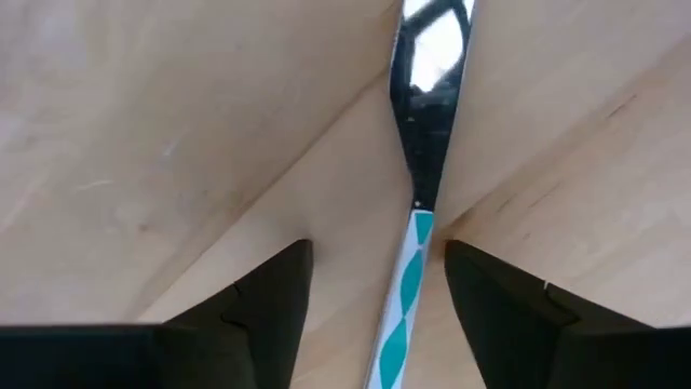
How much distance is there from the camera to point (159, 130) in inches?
3.57

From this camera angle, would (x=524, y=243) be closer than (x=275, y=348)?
No

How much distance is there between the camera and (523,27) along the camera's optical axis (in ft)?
0.282

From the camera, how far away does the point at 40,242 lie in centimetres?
10.1

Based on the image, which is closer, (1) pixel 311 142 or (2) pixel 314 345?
(1) pixel 311 142

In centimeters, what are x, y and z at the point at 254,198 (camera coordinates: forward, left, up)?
(10.0, 2.7, 0.0)

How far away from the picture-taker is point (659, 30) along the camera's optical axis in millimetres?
88

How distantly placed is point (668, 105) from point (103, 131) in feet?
0.502

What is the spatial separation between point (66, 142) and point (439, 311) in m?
0.122

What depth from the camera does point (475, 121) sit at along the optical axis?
95 millimetres

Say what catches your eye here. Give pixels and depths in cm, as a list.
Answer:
- stick [405,292]: 10.9 cm

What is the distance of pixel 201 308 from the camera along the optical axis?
2.55 inches

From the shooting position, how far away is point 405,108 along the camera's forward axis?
0.299ft

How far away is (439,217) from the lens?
10.6 centimetres

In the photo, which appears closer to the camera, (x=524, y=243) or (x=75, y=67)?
(x=75, y=67)

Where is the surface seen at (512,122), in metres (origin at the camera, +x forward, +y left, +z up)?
(0.095, -0.045, 0.021)

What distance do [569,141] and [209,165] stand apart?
0.331ft

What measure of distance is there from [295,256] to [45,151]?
72 millimetres
